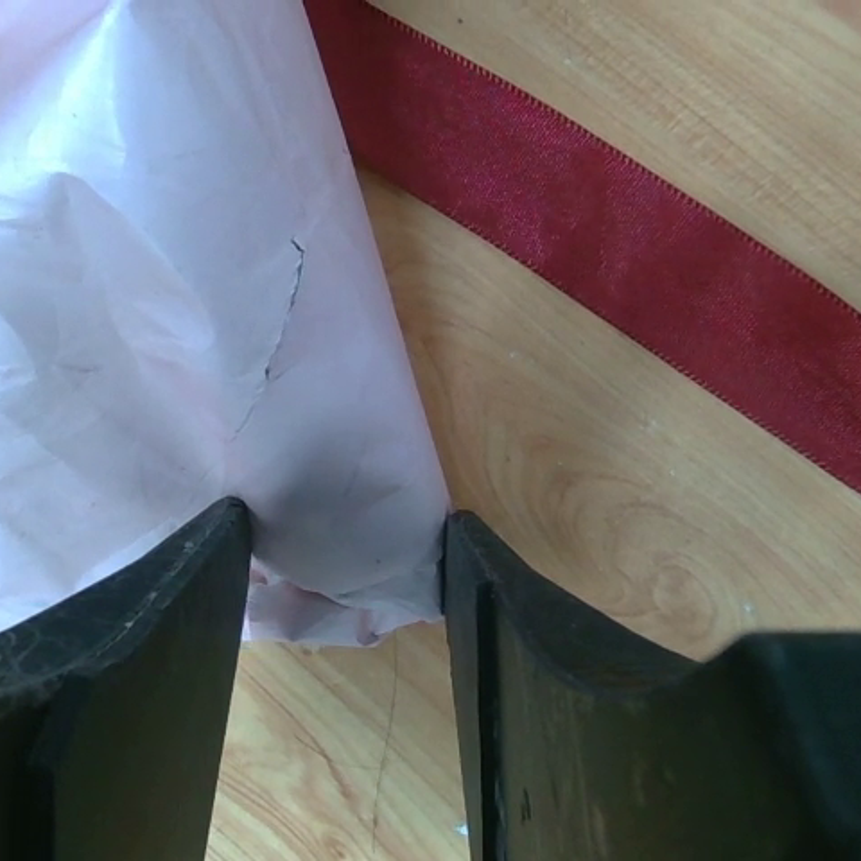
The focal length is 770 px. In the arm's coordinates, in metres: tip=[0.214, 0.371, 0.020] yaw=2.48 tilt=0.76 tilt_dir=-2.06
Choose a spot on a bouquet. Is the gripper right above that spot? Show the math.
Bouquet: at (104, 269)
Spot straight below the gripper: (343, 519)
Offset right in the image: about -0.024 m
Offset up in the image: about 0.045 m
Image right, in the arm's axes = (cos(yaw), sin(yaw)) = (cos(2.48), sin(2.48)) = (-0.789, 0.614)
Image up, in the arm's axes = (-sin(yaw), cos(yaw)) = (-0.614, -0.789)
Move = offset right * image right + offset up * image up = -0.024 * (-0.789, 0.614) + 0.045 * (-0.614, -0.789) = (-0.009, -0.050) m
Goal = tip + move = (0.214, 0.371) + (-0.009, -0.050) = (0.205, 0.321) m
Distance to move = sqrt((-0.009)^2 + (-0.050)^2) = 0.051 m
Lined up (within 0.02 m)? 0.051 >= 0.02, so no
